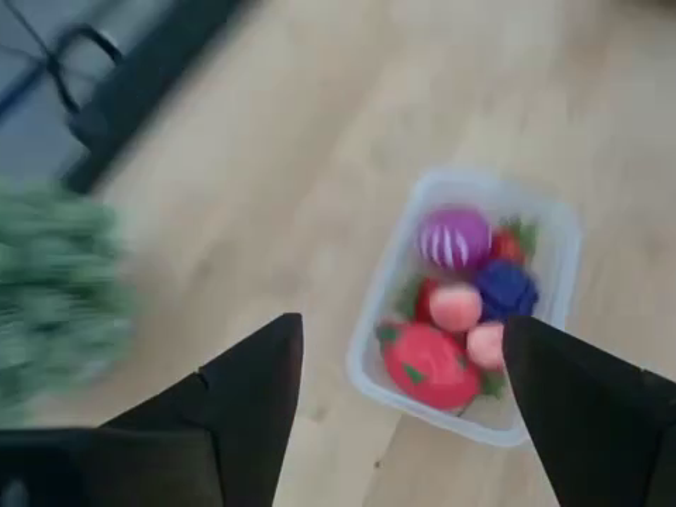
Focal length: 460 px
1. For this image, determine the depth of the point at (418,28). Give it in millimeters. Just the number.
436
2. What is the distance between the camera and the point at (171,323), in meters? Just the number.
0.334
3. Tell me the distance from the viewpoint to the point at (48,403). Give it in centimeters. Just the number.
31.6
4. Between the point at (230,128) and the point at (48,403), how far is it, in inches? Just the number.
9.7
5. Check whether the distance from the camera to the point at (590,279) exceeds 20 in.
No
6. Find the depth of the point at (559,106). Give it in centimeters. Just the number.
39.5
